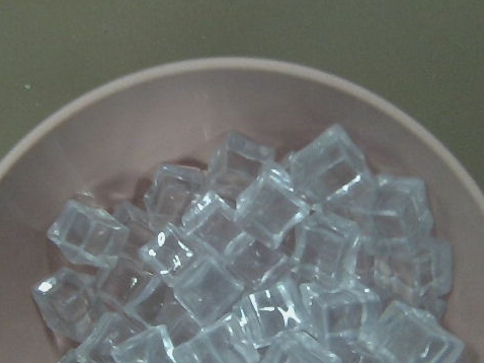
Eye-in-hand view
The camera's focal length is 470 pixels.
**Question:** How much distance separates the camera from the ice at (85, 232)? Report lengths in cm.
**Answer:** 19

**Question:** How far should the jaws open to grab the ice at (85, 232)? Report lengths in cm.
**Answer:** 3

